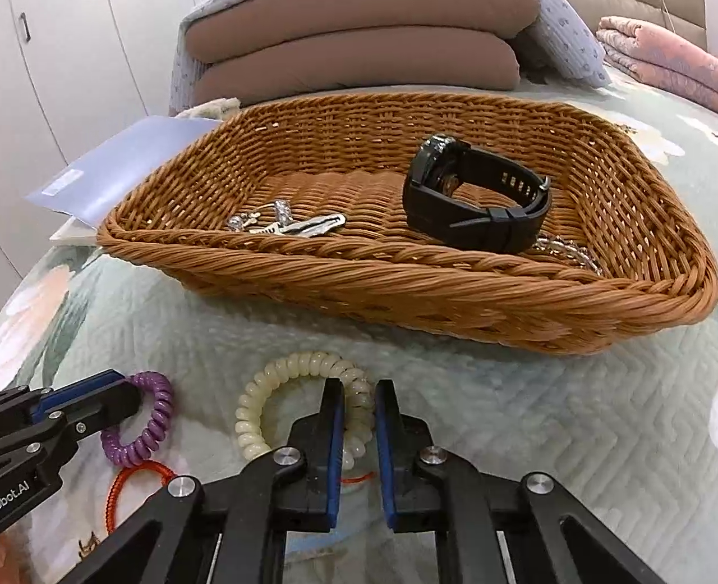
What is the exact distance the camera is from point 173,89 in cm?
57.5

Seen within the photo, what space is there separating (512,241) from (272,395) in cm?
12.0

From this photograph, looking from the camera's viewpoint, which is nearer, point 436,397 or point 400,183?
point 436,397

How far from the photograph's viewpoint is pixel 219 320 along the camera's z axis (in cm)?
17.5

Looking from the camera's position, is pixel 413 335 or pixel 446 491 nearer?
pixel 446 491

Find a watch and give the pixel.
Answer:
[473,197]

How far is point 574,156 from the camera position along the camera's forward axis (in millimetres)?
185

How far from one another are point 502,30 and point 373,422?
23.82 inches

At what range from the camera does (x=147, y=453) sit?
0.394 ft

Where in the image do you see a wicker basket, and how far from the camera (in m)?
(417, 287), 0.090 m

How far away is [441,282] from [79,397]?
0.162 metres

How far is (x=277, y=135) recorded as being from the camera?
255 millimetres

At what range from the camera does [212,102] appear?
1.525ft

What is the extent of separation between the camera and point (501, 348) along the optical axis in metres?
0.139

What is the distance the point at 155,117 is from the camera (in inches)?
16.77

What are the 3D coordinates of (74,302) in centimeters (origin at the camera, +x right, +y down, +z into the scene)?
(-24.2, 0.7, 21.9)

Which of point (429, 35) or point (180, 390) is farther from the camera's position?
point (429, 35)

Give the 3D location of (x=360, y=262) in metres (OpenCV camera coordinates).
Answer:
(0.001, -0.008, 0.096)

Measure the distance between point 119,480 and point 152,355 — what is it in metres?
0.074
